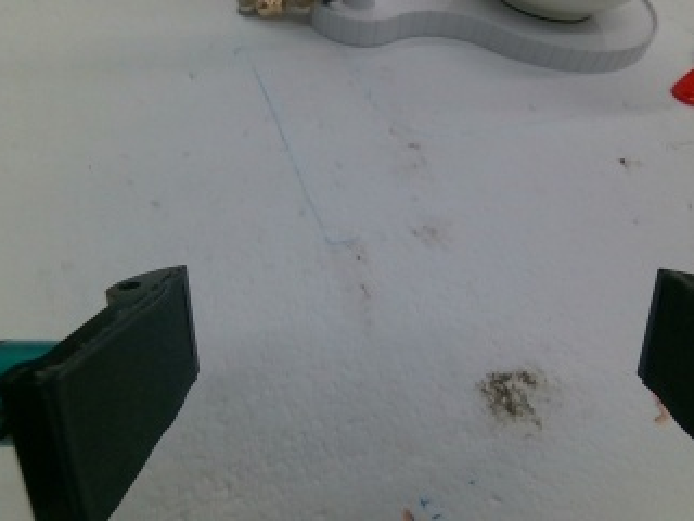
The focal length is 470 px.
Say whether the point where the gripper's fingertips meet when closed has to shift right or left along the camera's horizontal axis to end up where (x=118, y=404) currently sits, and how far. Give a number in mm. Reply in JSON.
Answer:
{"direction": "left", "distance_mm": 48}

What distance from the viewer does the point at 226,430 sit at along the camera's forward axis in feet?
0.482

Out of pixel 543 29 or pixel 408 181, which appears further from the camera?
pixel 543 29

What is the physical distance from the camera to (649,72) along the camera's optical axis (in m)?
0.304

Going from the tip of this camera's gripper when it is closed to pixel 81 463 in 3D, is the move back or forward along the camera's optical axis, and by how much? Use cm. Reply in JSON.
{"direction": "back", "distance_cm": 5.3}

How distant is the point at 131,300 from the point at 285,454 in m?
0.085

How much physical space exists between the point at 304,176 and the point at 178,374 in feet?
0.460

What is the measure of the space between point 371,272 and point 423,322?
0.094 ft

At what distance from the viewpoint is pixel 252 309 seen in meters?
0.173

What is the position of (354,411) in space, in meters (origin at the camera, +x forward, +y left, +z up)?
(0.154, -0.003, -0.049)

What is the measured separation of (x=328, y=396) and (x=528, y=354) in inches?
2.96

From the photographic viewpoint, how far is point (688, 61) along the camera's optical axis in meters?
0.320

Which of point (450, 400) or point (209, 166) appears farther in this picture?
point (209, 166)

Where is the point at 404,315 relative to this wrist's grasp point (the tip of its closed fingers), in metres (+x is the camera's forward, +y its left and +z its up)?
(0.063, -0.006, -0.013)

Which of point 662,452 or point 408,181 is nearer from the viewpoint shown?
point 662,452

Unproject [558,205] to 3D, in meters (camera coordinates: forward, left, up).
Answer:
(0.220, -0.101, 0.026)

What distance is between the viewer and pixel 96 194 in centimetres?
19.7

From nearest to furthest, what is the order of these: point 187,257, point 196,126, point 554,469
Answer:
point 554,469
point 187,257
point 196,126

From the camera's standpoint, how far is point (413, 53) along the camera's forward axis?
0.938 feet

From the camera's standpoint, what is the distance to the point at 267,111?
9.40 inches

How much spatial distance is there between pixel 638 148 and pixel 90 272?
0.905ft

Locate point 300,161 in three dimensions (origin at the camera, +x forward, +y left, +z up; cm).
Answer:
(22.0, 2.1, 4.6)

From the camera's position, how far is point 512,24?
0.291 metres

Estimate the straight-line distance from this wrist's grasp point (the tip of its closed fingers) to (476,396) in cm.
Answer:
6.8

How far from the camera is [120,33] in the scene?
0.871 feet

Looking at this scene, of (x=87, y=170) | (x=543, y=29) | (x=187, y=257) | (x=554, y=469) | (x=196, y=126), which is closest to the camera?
(x=554, y=469)

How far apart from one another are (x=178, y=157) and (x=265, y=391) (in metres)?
0.117
